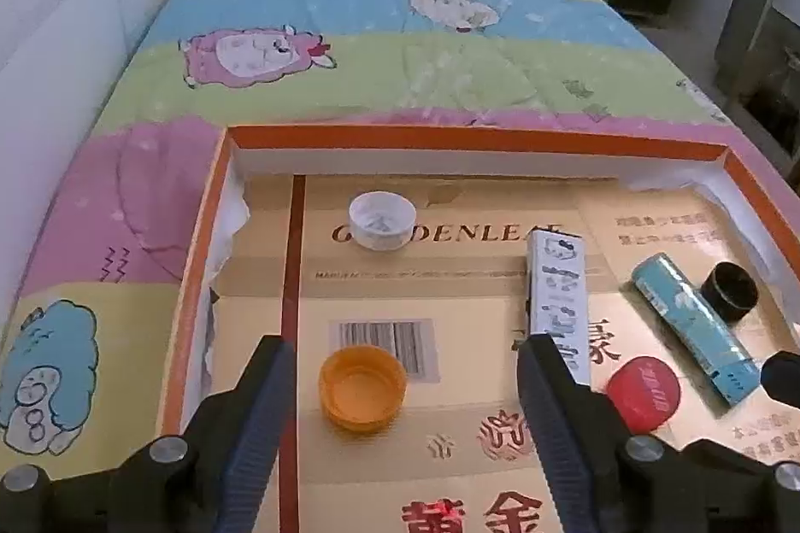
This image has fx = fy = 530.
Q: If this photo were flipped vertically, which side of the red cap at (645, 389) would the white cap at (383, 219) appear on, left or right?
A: left
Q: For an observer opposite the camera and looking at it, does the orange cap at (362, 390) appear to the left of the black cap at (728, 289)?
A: no
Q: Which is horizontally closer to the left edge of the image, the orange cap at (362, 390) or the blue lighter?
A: the orange cap
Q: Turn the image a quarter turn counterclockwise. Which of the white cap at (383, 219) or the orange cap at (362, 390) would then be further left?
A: the white cap
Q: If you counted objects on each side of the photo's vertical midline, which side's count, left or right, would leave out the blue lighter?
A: left
